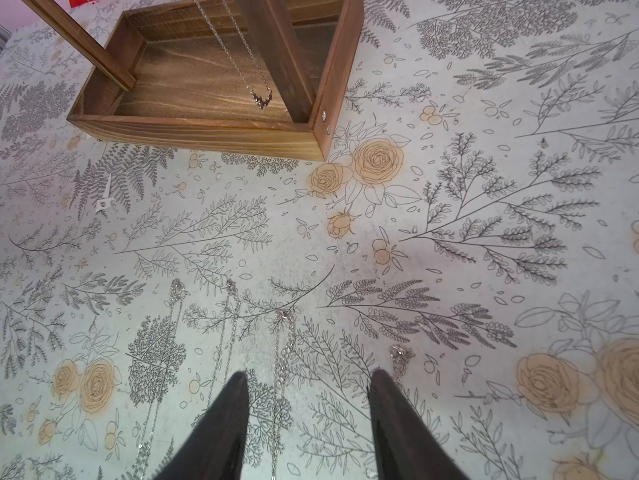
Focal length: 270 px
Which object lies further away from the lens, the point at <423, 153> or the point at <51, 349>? The point at <51, 349>.
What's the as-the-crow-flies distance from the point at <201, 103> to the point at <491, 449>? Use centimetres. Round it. 34 cm.
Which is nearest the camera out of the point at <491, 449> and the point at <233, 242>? The point at <491, 449>.
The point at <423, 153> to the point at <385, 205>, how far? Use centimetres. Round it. 5 cm.
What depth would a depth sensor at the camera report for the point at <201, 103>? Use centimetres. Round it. 27 cm.
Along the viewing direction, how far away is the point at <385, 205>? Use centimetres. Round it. 19 cm.
